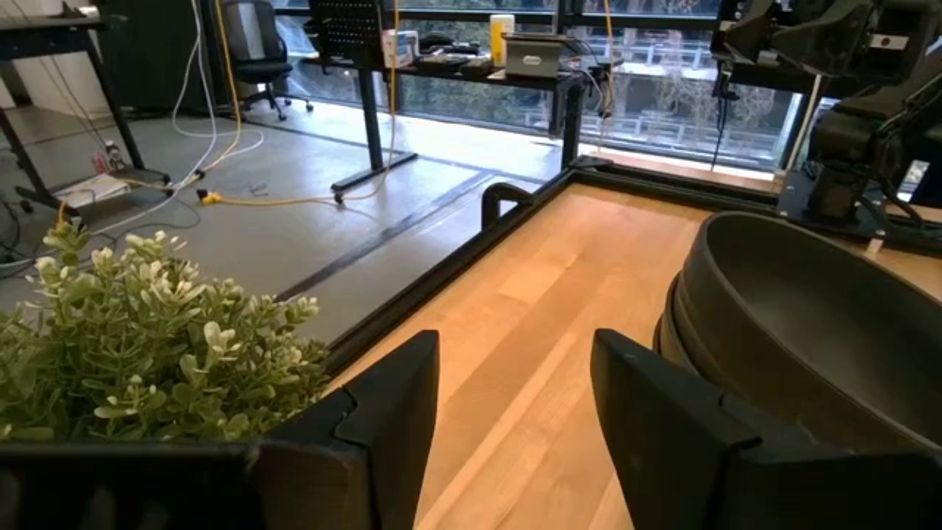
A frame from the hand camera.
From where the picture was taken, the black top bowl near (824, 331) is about 10.5 inches away.
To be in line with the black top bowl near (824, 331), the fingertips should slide 7.3 inches to the right.
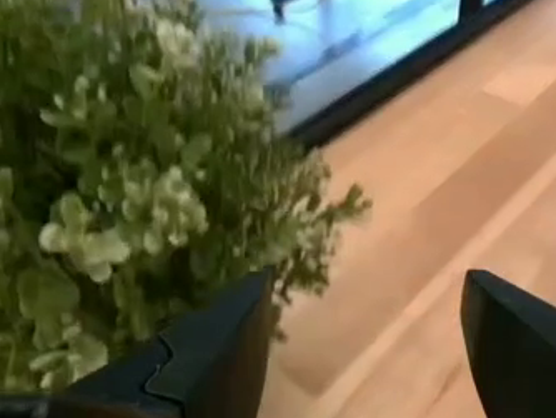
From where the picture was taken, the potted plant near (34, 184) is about 6.6 inches away.
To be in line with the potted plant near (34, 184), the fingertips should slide 3.9 inches to the left.
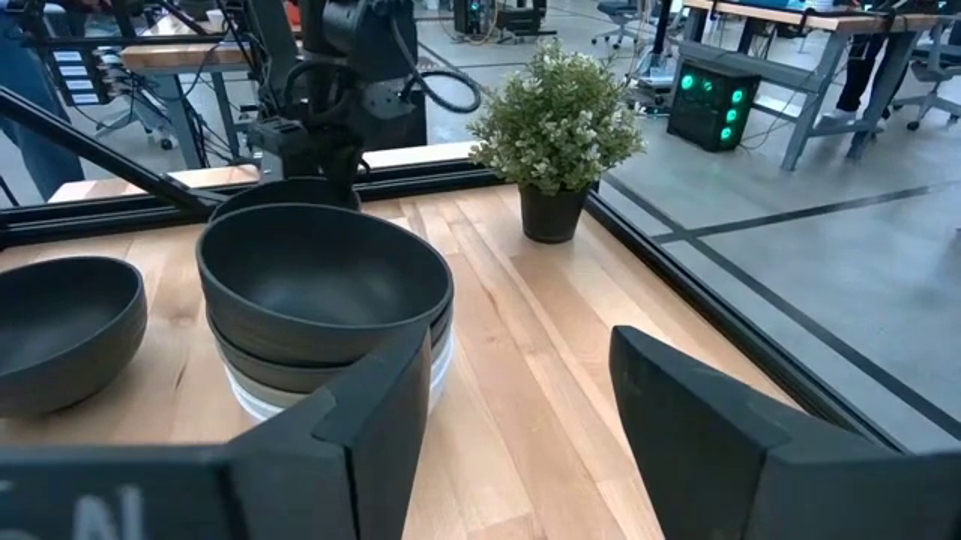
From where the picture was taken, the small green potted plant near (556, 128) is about 19.4 inches away.
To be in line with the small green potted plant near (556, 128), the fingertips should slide 2.6 inches to the right.
